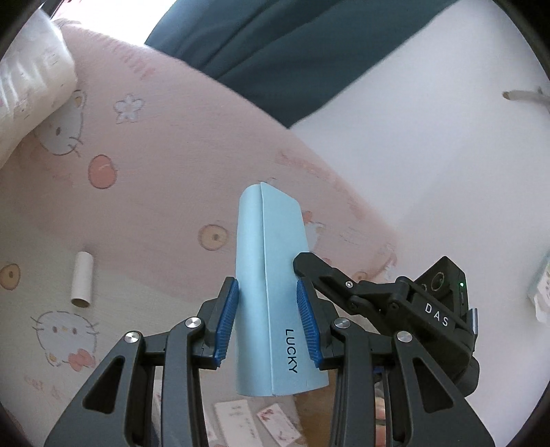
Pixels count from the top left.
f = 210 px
Which sits closer to the camera, the surface at (94, 181) or the surface at (132, 252), in this frame?
Answer: the surface at (94, 181)
Tell me the distance from the viewpoint to the surface at (183, 374). I need it in centimeters.
Answer: 5.1 centimetres
Depth reading at the surface at (292, 194)? I need it in centimeters.
Answer: 45.4 centimetres
In three-dimensional space, how far apart are the surface at (94, 181) and the surface at (292, 194)? I need it in centimeters.
Answer: 40.9 centimetres
Give me the direct distance from the surface at (183, 374) to the surface at (132, 252). I need it in centimeters.
Answer: 39.9 centimetres
What's the distance between the surface at (417, 344) and the surface at (157, 95)? I need it in centimeters.
Answer: 41.6 centimetres
Guess how far the surface at (417, 344) is from the lens. I need it in centimeters.
Answer: 5.8 centimetres
